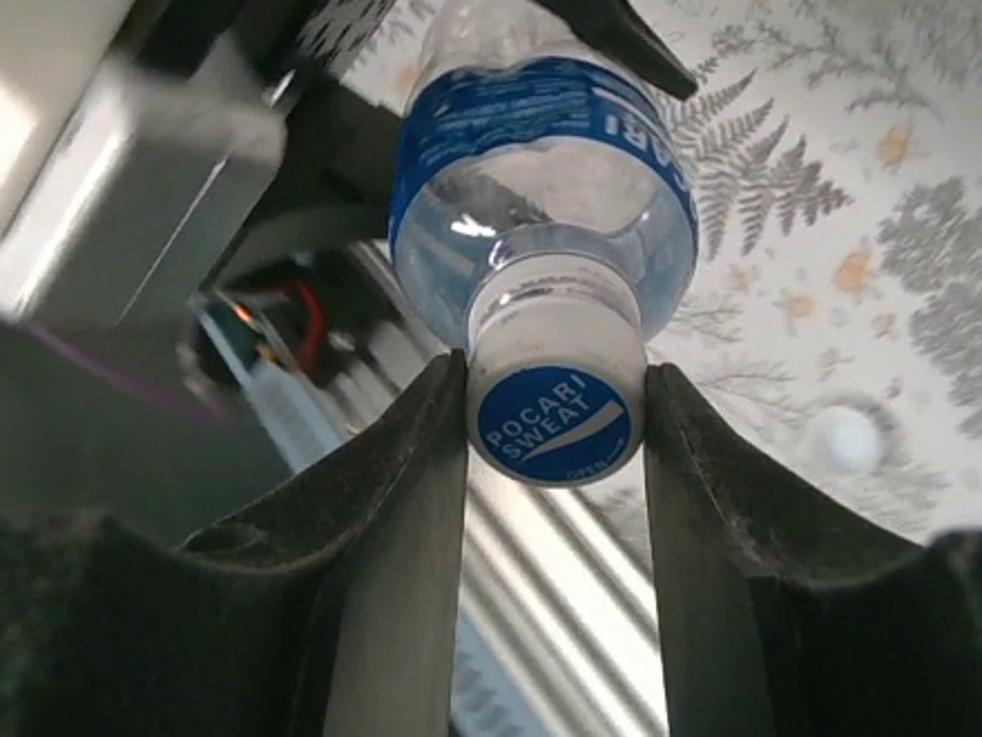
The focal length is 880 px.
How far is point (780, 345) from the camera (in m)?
0.40
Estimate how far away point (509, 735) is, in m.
0.43
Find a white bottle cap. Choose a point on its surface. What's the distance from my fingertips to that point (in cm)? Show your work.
Where the fingertips would meet: pixel (558, 375), depth ≈ 14.9 cm
White bottle cap: pixel (556, 345), depth ≈ 13.4 cm
Ahead = object depth − fingertip depth = 13.4 − 14.9 = -1.5 cm
Right of the fingertips ≈ 0.0 cm
Down from the fingertips ≈ -0.7 cm
Straight-line distance = √(ahead² + right² + down²) = √((-1.5)² + 0.0² + (-0.7)²) = 1.7 cm
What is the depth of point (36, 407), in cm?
68.3
